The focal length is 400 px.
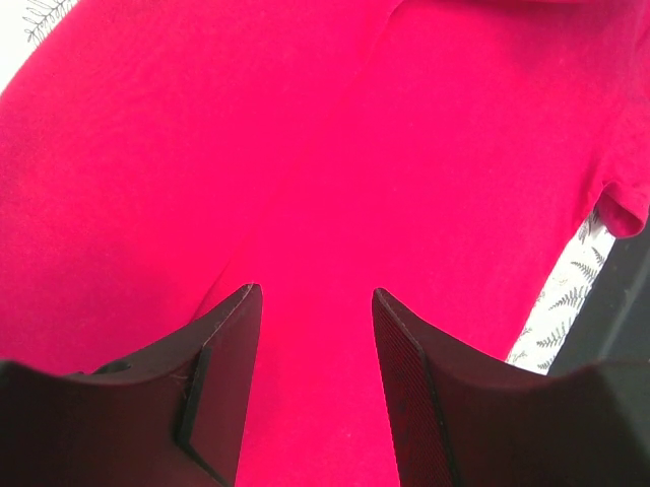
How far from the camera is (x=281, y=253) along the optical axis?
22.1 centimetres

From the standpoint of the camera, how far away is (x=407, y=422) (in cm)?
8.8

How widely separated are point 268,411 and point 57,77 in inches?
7.71

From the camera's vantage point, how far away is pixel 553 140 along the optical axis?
0.30 m

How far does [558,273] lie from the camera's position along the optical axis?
0.32 m

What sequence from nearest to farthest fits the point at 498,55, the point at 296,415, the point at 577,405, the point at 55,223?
the point at 577,405, the point at 55,223, the point at 296,415, the point at 498,55

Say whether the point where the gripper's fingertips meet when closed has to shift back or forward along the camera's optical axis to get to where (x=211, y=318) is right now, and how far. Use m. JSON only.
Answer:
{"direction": "back", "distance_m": 0.041}

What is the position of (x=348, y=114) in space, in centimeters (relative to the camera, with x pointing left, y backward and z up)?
(-1.8, -22.8, 7.6)

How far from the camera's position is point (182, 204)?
0.640 feet

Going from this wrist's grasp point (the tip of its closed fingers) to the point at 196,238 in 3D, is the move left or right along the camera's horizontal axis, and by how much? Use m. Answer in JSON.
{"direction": "left", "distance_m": 0.059}

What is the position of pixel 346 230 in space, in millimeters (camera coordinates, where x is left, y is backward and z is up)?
(-18, -236, 10)

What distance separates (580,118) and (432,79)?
5.56 inches

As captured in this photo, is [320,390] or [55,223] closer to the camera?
[55,223]

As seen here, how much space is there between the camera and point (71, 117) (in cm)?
17.2

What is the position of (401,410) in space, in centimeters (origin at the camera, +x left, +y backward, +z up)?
(-2.0, -9.5, -3.9)

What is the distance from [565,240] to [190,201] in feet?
0.93

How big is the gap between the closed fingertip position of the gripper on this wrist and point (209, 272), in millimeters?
77

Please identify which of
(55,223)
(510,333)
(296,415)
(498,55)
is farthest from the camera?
(510,333)

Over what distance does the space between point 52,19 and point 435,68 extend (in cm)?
20.4

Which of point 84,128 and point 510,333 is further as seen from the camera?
point 510,333

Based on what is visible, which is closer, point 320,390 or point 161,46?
point 161,46

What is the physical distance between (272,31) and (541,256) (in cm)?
24.9

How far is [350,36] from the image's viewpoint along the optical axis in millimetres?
221

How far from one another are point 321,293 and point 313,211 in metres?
0.05

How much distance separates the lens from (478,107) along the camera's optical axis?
0.27 metres

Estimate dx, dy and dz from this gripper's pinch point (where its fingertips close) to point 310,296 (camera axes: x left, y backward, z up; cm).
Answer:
(0.2, -8.2, -1.1)

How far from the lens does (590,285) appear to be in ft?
1.10
